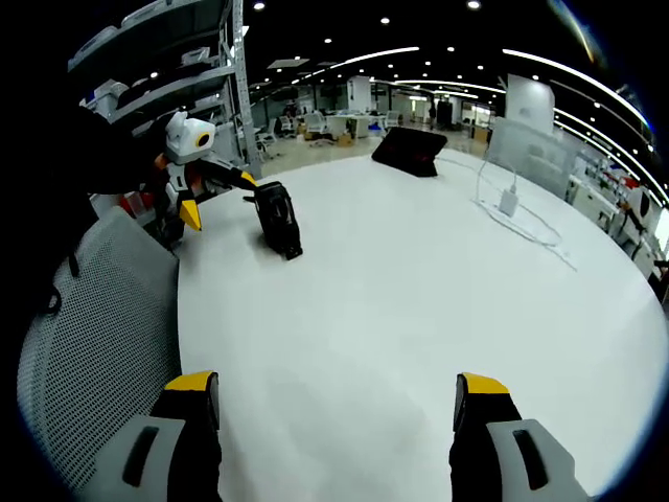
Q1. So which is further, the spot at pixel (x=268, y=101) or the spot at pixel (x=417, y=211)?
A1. the spot at pixel (x=268, y=101)

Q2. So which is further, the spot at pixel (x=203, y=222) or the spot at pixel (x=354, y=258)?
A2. the spot at pixel (x=203, y=222)

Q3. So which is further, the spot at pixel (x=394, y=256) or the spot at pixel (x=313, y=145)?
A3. the spot at pixel (x=313, y=145)

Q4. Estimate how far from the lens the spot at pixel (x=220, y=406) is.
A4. about 5.7 in

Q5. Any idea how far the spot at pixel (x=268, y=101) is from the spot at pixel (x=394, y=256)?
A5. about 255.5 in

